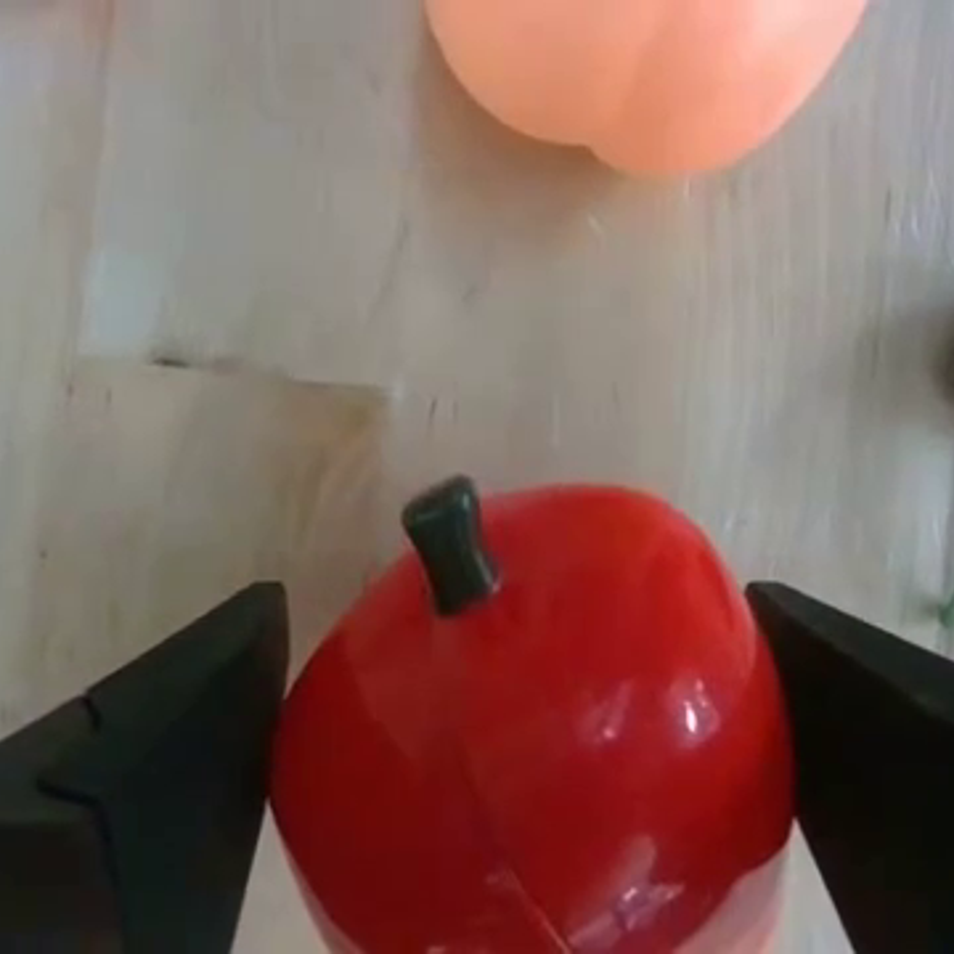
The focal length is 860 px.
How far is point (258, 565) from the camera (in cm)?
12.0
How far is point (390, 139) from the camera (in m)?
0.12
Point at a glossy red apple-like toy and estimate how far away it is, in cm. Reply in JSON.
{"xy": [533, 745], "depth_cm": 8.0}
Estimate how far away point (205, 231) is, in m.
0.12
